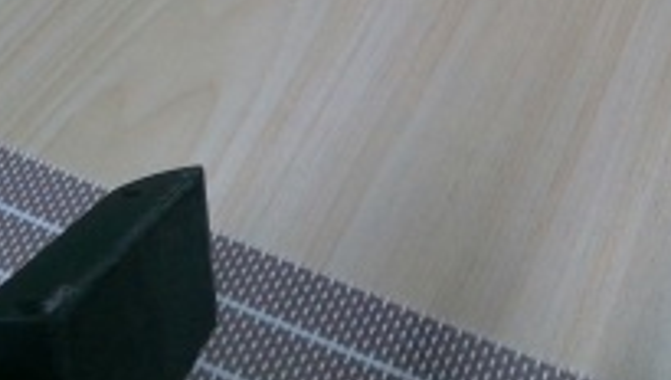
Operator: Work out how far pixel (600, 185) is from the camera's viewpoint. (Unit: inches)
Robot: Close to 5.8 in.
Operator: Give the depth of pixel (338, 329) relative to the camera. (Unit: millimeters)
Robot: That's 141 mm.
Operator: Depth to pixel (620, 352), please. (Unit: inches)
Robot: About 5.1 in from the camera.
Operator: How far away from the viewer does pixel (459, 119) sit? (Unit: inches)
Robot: Maybe 6.4 in.
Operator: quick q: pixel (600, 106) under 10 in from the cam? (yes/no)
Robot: Yes
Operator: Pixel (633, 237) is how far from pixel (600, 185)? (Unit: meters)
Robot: About 0.014 m apart.
